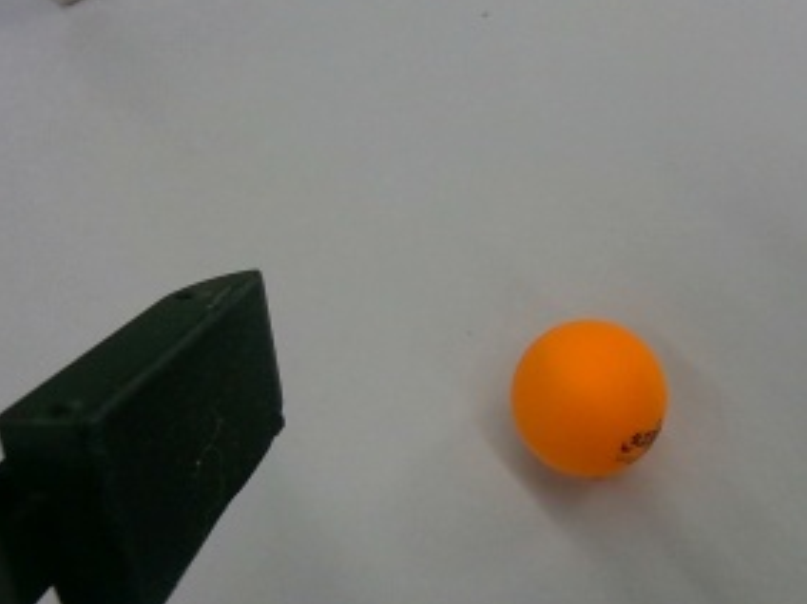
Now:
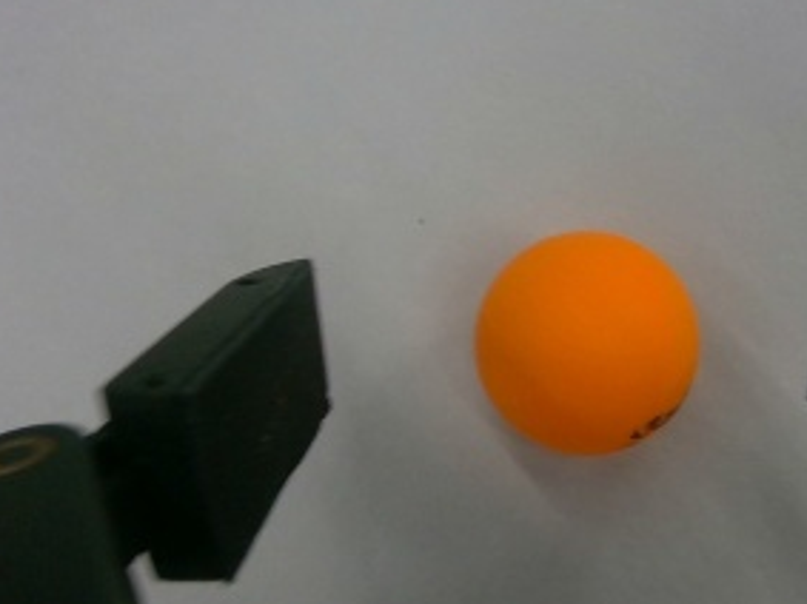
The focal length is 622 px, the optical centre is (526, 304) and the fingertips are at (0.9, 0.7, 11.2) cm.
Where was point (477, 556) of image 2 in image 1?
[501, 582]
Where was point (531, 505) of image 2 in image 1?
[547, 537]
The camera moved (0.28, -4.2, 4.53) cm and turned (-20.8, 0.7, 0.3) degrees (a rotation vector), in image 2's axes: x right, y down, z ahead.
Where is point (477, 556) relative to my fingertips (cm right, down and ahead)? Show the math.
Match in image 1: (501, 582)
Lens distortion: small
With the camera's turn undone = (501, 582) rotated by (20.8, -0.7, -0.3) degrees = (497, 340)
Parallax in y = 340 − 556 = -216 px
Pixels from centre = 340 − 304 = 36 px
Depth = (focal length × move down − pixels from centre × move ahead) ÷ parallax = (622 × (-4.2) − 36 × 4.53) ÷ (-216) = (-2612.4 − 163.08) ÷ (-216) = -2775.48 ÷ (-216) = 12.8 cm
Right of the camera = (x − centre x) × depth ÷ focal length = (477 − 526) × 12.8 ÷ 622 = -1.0 cm
Down from the camera = (y − centre y) × depth ÷ focal length = (556 − 304) × 12.8 ÷ 622 = 5.2 cm
From the fingertips = (right, down, depth) − fingertips = (-1.0, 5.2, 12.8) − (0.9, 0.7, 11.2) = (-1.9, 4.5, 1.6) cm
Would closing now pinch that exact spot? no
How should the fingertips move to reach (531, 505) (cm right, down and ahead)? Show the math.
Match in image 1: (547, 537)
Lens distortion: small
With the camera's turn undone = (547, 537) rotated by (20.8, -0.7, -0.3) degrees = (539, 301)
Parallax in y = 301 − 505 = -204 px
Pixels from centre = 301 − 304 = -3 px
Depth = (focal length × move down − pixels from centre × move ahead) ÷ parallax = (622 × (-4.2) − (-3) × 4.53) ÷ (-204) = (-2612.4 − (-13.59)) ÷ (-204) = -2598.81 ÷ (-204) = 12.7 cm
Right of the camera = (x − centre x) × depth ÷ focal length = (531 − 526) × 12.7 ÷ 622 = 0.1 cm
Down from the camera = (y − centre y) × depth ÷ focal length = (505 − 304) × 12.7 ÷ 622 = 4.1 cm
From the fingertips = (right, down, depth) − fingertips = (0.1, 4.1, 12.7) − (0.9, 0.7, 11.2) = (-0.8, 3.4, 1.5) cm
Would closing now pinch that exact spot? no
